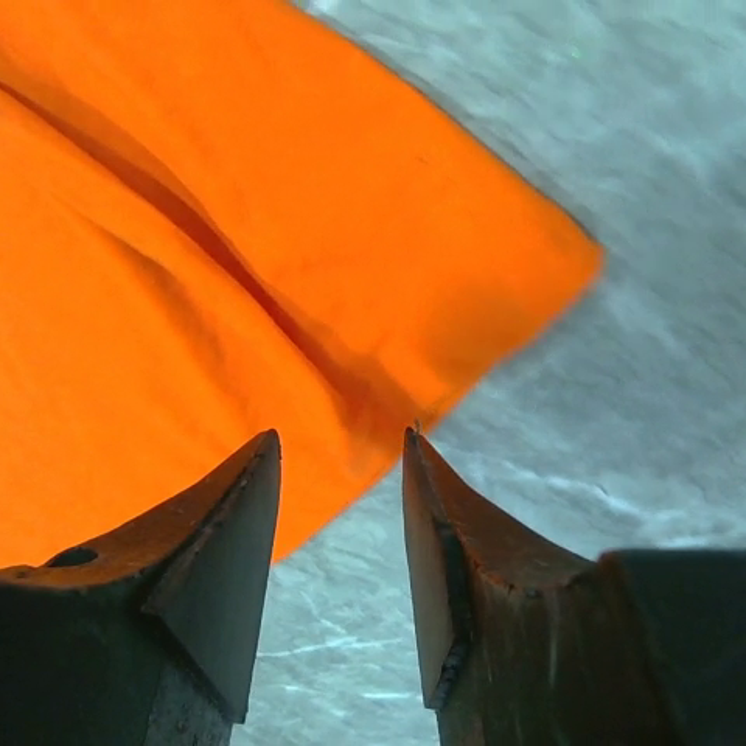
Follow the gripper's pointing line: does it get within 0.03 m of the orange cloth @ (x=159, y=232)? Return a boolean.
False
How far ahead of the fingertips, in the direction they point, is the orange cloth @ (x=159, y=232)? Report lengths in metres.
0.074 m.
